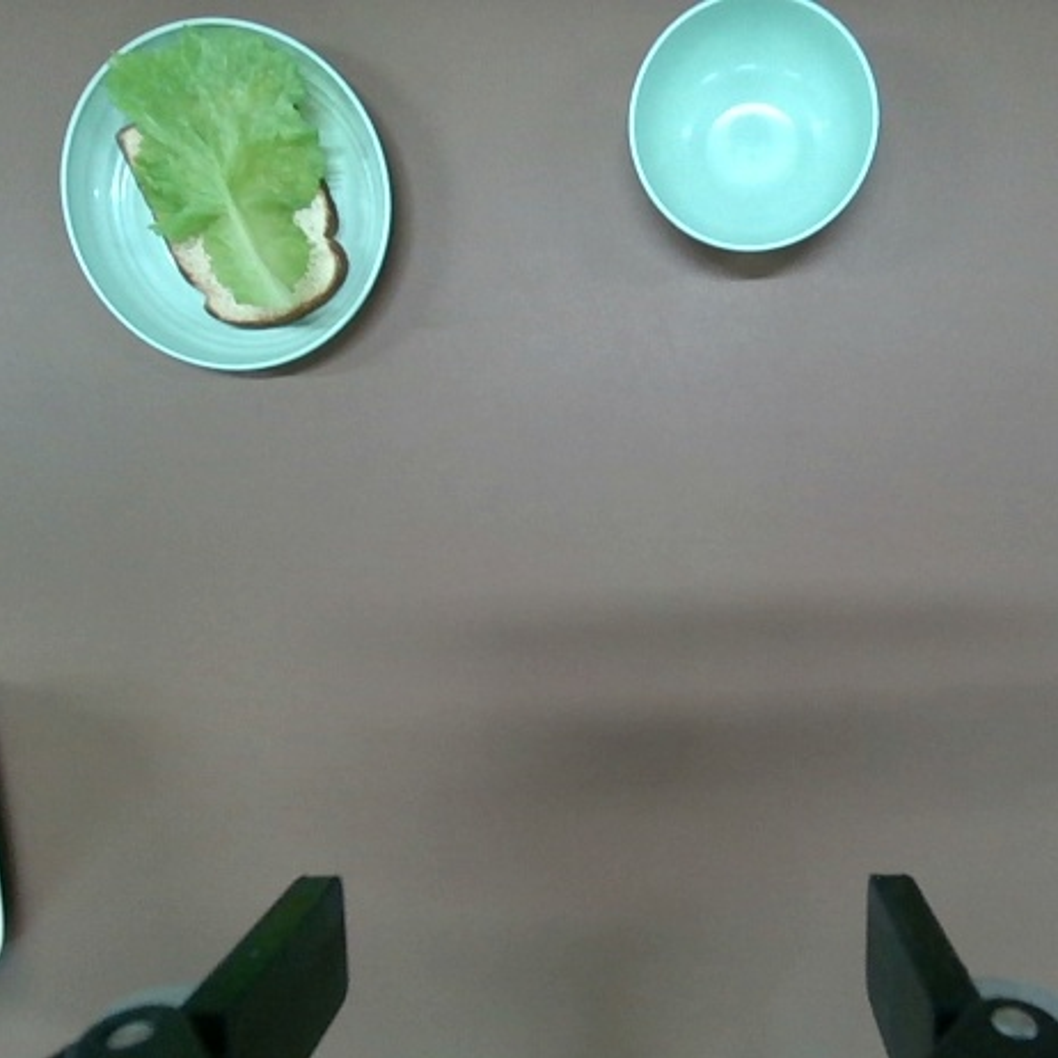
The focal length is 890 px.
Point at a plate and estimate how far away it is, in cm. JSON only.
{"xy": [124, 262], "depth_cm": 54.6}
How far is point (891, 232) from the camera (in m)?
0.536
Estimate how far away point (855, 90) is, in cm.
48.5
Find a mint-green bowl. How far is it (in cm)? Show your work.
Pixel: (756, 108)
Opposite edges: (630, 125), (878, 125)
Size in the image = 878 − 630 = 248 px
Real size ≈ 13.6 cm
Distance = focal length × real size / size in the image = 890 × 13.6 / 248 = 48.8 cm
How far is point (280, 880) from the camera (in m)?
0.622
